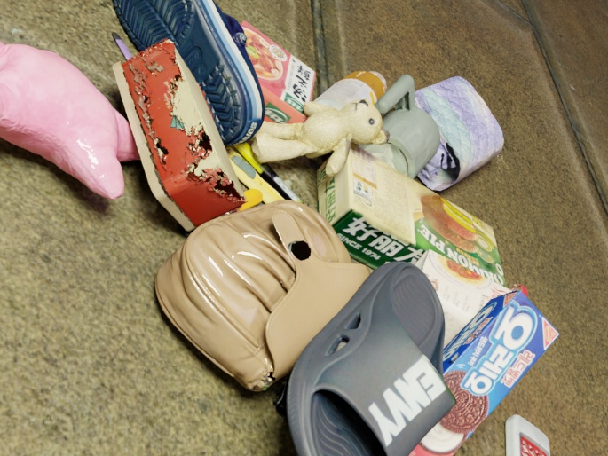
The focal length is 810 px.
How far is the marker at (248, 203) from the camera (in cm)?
80.0
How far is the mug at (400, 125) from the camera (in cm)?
100.8
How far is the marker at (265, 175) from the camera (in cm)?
88.4
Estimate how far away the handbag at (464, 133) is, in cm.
114.8
